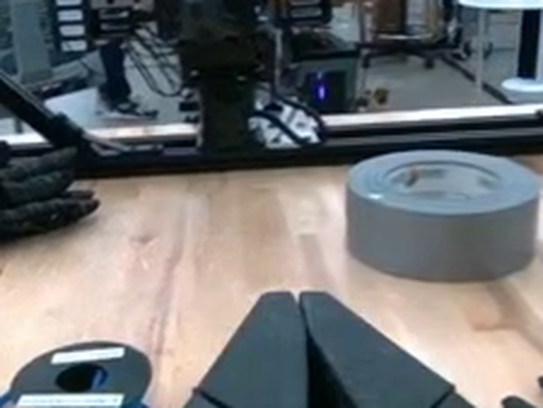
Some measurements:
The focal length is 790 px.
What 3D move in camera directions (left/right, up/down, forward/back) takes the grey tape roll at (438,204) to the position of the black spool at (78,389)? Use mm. Left by 213 millimeters; down by 91 millimeters; back by 133 millimeters.
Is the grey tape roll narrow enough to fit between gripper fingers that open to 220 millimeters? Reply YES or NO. YES.
